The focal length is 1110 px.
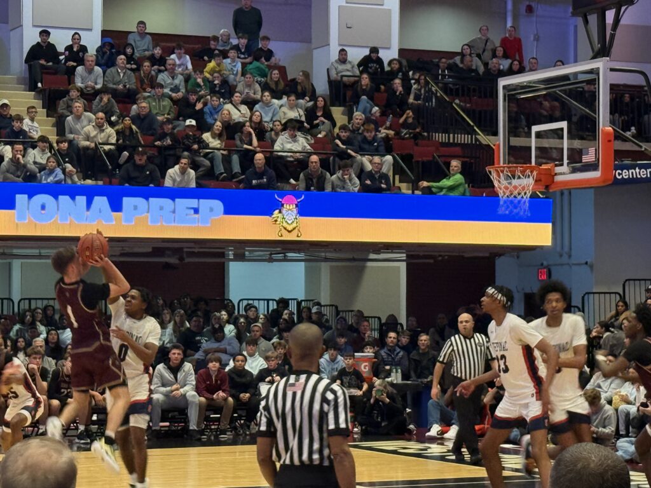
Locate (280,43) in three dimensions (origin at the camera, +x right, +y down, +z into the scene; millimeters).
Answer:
(-1166, -5143, 28562)

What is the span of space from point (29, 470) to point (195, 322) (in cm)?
1586

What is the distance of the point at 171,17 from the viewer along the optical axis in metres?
28.2

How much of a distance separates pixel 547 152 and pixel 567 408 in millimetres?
5584

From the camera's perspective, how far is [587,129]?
13570 mm

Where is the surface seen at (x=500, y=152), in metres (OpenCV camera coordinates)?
(2.37, -1.25, 15.11)

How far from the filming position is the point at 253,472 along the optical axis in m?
12.7

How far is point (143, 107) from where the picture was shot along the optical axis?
66.4ft

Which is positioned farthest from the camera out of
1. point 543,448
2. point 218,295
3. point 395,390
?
point 218,295

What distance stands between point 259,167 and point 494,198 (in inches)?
168

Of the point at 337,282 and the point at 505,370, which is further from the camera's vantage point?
the point at 337,282

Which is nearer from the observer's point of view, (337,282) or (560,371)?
(560,371)

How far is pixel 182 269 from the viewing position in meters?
26.2

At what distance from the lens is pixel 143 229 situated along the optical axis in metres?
17.9

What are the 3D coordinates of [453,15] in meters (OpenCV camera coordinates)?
(3.48, -6.21, 30.28)

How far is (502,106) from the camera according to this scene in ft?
49.2

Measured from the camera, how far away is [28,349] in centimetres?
1608

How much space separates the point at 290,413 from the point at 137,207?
1254 centimetres

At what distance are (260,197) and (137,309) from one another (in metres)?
8.73

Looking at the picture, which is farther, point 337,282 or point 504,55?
point 504,55

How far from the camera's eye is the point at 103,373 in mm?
9320

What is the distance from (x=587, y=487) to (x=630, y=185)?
76.1ft

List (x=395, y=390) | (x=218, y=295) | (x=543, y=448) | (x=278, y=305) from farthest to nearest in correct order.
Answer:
(x=218, y=295) > (x=278, y=305) > (x=395, y=390) > (x=543, y=448)
